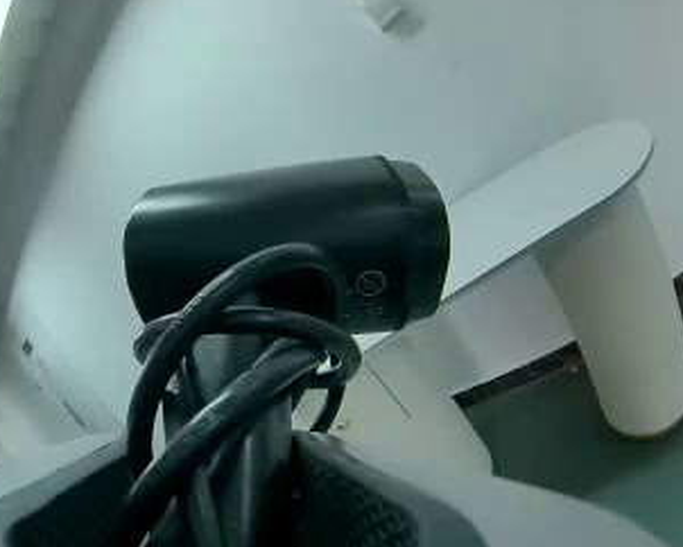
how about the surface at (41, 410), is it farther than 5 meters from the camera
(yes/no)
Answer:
no
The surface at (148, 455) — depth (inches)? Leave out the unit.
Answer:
3.2
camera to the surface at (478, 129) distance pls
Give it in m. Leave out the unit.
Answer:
1.035
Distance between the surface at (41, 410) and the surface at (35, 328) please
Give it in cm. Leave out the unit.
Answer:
172.5
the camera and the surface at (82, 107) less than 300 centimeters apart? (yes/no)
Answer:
yes
